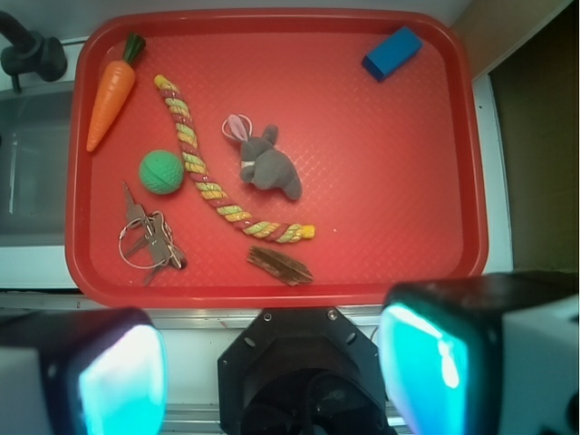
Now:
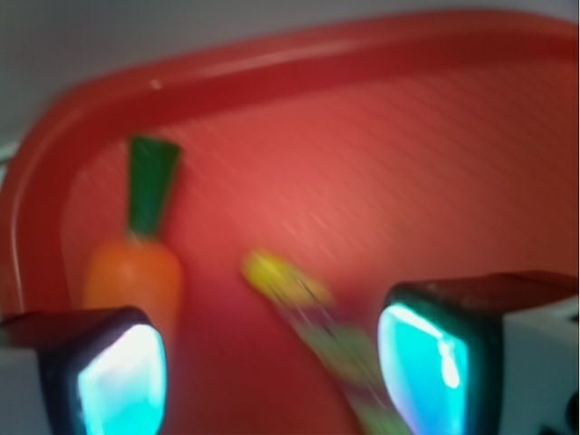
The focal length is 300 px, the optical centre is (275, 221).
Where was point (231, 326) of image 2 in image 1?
[148, 104]
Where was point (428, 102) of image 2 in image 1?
[240, 42]
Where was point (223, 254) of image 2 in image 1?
[152, 81]
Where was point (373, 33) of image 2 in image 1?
[218, 14]
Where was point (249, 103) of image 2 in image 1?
[174, 33]
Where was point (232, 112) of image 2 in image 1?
[168, 36]
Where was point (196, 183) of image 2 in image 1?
[149, 57]
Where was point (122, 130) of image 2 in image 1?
[129, 35]
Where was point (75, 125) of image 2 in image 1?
[113, 30]
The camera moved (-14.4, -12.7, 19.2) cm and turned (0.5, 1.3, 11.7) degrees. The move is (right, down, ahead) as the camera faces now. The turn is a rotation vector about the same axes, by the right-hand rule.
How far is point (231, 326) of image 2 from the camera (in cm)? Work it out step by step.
Same point in image 1: (148, 104)
Lens distortion: small
With the camera's turn undone = (148, 104) rotated by (-0.5, -1.3, -11.7) degrees = (119, 135)
Disparity in y = 135 - 326 = -191 px
Pixels from centre = 135 - 221 = -86 px
Depth = (focal length × move down - pixels from centre × move ahead) / disparity = (300 × (-12.7) - (-86) × 19.2) / (-191) = (-3810 - (-1651.2)) / (-191) = -2158.8 / (-191) = 11.3 cm
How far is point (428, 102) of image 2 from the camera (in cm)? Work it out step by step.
Same point in image 1: (240, 42)
Lens distortion: small
With the camera's turn undone = (240, 42) rotated by (-0.5, -1.3, -11.7) degrees = (198, 56)
Disparity in x = 198 - 428 = -230 px
Pixels from centre = 198 - 275 = -77 px
Depth = (focal length × move right - pixels from centre × move ahead) / disparity = (300 × (-14.4) - (-77) × 19.2) / (-230) = (-4320 - (-1478.4)) / (-230) = -2841.6 / (-230) = 12.4 cm
